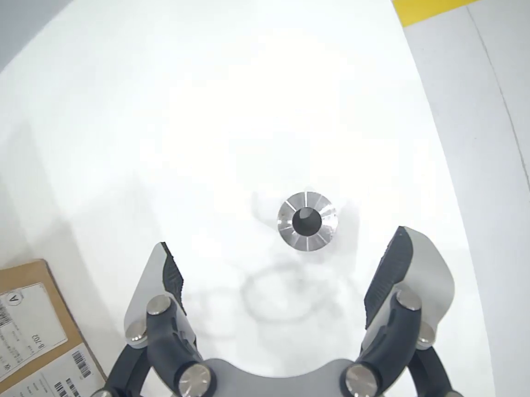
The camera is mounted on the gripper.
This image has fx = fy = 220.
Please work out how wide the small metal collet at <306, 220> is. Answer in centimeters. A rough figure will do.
4
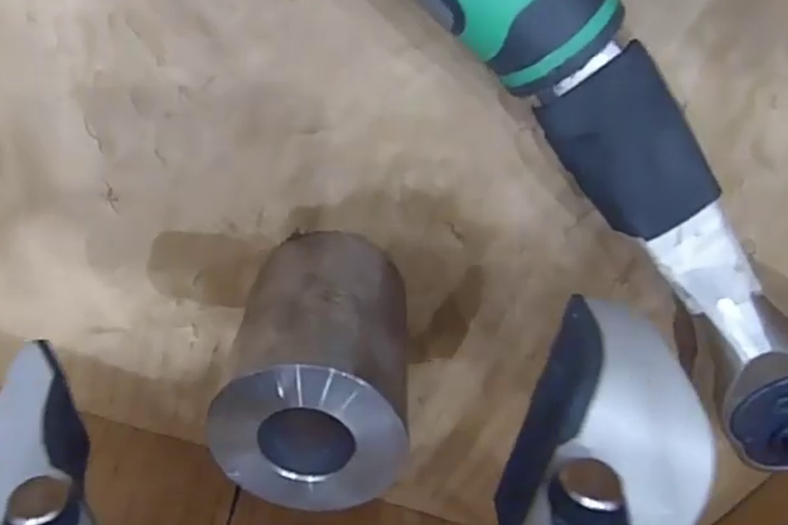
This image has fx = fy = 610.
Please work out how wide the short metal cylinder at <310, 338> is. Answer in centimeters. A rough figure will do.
4
